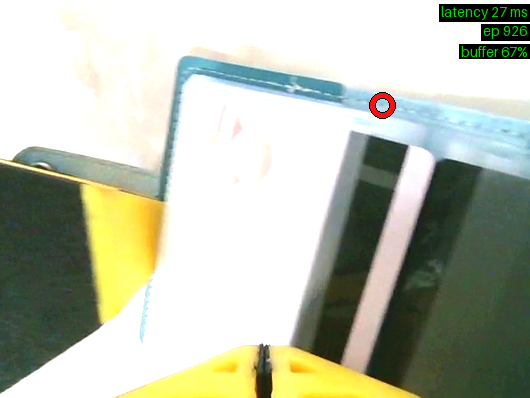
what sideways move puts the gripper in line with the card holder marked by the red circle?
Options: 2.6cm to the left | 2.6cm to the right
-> 2.6cm to the right
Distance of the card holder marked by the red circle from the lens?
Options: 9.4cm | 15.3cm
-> 9.4cm
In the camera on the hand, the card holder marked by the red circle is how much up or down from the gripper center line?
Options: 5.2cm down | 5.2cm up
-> 5.2cm up
